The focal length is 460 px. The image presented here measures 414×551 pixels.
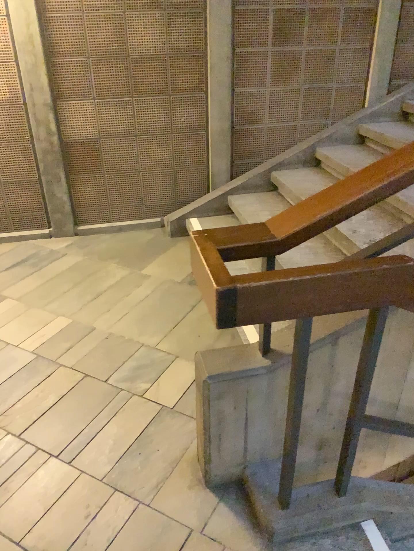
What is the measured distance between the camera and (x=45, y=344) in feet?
7.58

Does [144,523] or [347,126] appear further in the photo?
[347,126]

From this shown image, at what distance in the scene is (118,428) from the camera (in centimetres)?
183

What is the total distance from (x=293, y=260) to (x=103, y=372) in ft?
3.61

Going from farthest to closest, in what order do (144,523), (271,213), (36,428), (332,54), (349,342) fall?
1. (332,54)
2. (271,213)
3. (36,428)
4. (144,523)
5. (349,342)

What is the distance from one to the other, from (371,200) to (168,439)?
1.17m

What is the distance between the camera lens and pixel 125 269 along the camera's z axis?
299 centimetres

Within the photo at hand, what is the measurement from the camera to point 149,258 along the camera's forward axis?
3121mm

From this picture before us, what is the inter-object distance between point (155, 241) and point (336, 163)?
139 cm

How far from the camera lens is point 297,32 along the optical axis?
3.13m

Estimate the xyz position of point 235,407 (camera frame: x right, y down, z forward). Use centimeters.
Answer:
(9, 43, 143)

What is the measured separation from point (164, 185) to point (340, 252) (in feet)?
5.25

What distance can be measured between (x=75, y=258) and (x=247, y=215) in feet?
4.00

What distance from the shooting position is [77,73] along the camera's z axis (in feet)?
9.74

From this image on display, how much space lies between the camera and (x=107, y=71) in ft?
9.84

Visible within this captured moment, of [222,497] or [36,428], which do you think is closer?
[222,497]

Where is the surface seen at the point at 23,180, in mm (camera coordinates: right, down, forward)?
(-1280, -624, 3211)

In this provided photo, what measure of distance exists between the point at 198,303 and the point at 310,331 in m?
1.25

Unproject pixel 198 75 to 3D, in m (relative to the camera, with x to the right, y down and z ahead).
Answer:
(-0.05, -1.33, 3.13)

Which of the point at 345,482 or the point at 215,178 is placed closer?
the point at 345,482

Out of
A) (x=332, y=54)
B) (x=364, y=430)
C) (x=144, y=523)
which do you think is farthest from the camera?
(x=332, y=54)

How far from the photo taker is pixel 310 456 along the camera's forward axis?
5.30ft

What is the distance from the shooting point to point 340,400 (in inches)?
59.6
